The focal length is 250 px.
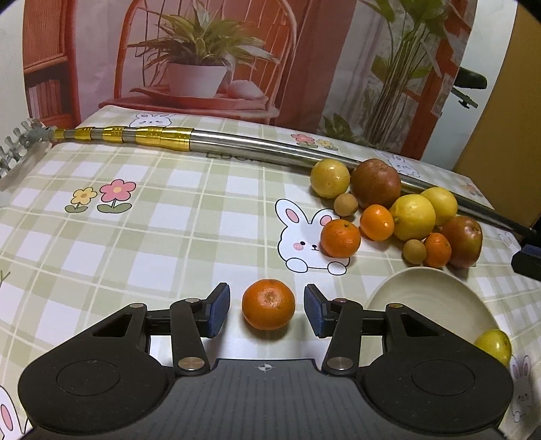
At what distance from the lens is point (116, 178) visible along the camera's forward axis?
0.771ft

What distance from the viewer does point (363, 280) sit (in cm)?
20.6

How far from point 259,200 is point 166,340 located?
16.2 centimetres

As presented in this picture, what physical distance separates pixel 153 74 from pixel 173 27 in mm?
121

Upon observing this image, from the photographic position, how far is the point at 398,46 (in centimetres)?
43.3

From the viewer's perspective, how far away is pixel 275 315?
0.481 ft

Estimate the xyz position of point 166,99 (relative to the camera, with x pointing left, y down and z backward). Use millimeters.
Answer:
(232, -298, -499)

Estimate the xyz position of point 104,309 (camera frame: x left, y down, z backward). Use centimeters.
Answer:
(11.2, 5.7, -14.2)

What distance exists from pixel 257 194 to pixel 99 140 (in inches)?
9.35

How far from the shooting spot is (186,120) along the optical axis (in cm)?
36.6

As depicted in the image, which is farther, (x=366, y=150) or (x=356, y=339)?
(x=366, y=150)

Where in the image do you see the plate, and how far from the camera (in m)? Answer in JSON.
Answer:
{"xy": [436, 298], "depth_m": 0.190}

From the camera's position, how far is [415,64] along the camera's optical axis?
18.18 inches

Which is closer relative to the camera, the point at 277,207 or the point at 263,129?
the point at 277,207

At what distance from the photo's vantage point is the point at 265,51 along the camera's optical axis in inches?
17.79

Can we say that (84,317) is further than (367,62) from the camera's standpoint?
No

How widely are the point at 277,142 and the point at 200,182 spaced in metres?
0.108

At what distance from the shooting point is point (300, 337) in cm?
16.0

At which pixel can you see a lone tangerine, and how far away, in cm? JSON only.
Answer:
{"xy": [268, 304], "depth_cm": 14.8}
